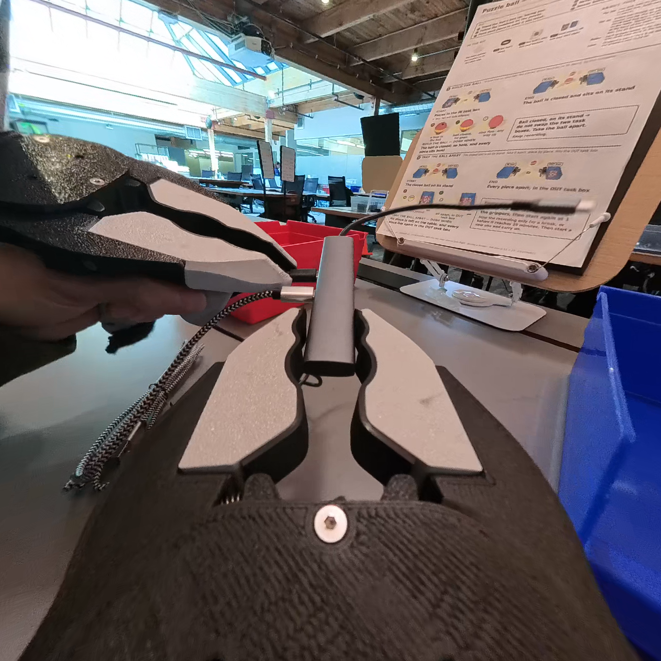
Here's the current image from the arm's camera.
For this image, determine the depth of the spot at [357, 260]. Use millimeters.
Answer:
537 millimeters
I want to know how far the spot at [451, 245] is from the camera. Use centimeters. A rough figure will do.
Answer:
41 centimeters
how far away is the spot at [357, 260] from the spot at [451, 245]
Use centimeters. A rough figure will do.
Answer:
18 centimeters
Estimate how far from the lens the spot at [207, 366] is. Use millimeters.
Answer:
286 millimeters
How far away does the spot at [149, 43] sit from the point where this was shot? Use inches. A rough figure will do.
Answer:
191 inches
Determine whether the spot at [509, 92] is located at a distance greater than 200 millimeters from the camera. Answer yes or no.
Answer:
yes
